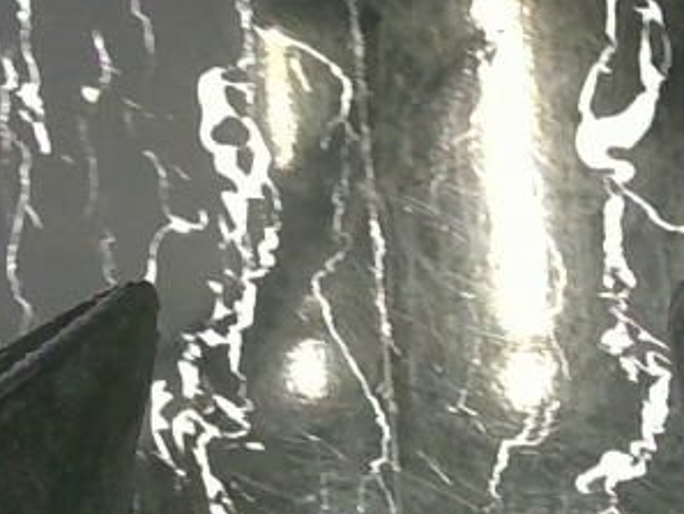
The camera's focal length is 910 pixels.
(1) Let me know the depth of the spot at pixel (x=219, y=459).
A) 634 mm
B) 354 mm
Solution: B) 354 mm
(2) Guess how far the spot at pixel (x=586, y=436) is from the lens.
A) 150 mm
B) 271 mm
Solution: B) 271 mm
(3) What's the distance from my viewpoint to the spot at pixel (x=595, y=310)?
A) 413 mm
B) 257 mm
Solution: B) 257 mm
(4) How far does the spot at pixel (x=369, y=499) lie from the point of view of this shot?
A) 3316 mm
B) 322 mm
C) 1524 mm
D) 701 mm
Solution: B) 322 mm
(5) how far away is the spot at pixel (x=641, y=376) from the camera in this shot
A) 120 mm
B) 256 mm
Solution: B) 256 mm
